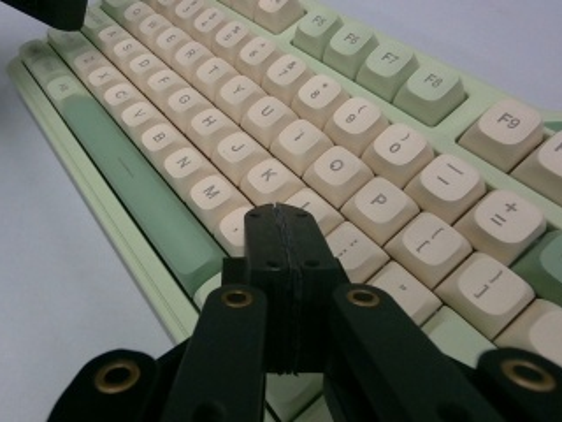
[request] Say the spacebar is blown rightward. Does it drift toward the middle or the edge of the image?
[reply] the middle
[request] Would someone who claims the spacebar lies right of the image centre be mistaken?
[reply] yes
